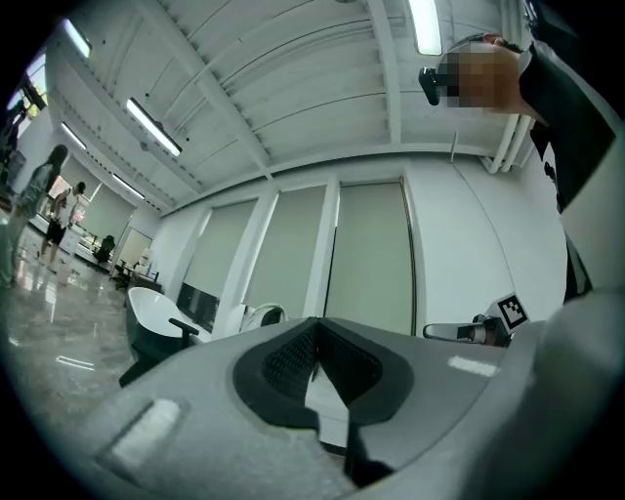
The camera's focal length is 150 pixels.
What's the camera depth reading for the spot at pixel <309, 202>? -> 1.66 m.
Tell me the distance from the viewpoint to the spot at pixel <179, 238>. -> 2.28 m.
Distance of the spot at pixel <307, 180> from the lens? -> 1.71 m.
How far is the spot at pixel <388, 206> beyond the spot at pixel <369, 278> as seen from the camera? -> 0.21 m.
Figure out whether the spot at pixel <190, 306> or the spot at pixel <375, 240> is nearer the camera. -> The spot at pixel <375, 240>.
